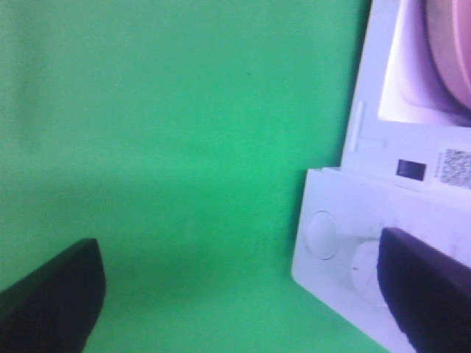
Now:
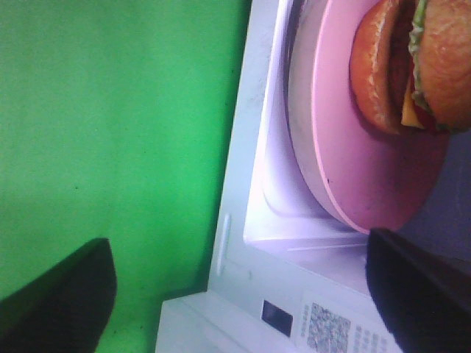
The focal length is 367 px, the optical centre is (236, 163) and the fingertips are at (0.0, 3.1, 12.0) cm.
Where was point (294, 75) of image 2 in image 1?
out of view
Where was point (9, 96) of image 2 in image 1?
out of view
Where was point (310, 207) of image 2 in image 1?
[436, 102]
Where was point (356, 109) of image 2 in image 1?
out of view
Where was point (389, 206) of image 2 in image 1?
out of view
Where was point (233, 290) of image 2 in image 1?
[369, 160]
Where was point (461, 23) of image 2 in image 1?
out of view
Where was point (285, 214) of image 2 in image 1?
[414, 103]
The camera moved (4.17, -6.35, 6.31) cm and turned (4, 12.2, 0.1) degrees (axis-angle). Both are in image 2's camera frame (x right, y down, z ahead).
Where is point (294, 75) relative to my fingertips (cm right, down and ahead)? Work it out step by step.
Same point in image 1: out of view, so can't triangulate
Depth ≈ 21.5 cm
Right of the camera = (x − centre x) × depth / focal length = (294 − 236) × 21.5 / 367 = 3.4 cm
Down from the camera = (y − centre y) × depth / focal length = (75 − 163) × 21.5 / 367 = -5.2 cm
Offset = (right, down, depth) − fingertips = (3.4, -5.2, 21.5) − (0.0, 3.1, 12.0) = (3.4, -8.3, 9.5) cm
Between the fingers? no
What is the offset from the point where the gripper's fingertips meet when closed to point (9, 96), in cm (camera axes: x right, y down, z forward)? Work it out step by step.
Same point in image 1: out of view, so can't triangulate
Depth ≈ 18.8 cm
Right of the camera ≈ -11.4 cm
Down from the camera ≈ -3.4 cm
Offset = (right, down, depth) − fingertips = (-11.4, -3.4, 18.8) − (0.0, 3.1, 12.0) = (-11.4, -6.5, 6.8) cm
Between the fingers? no
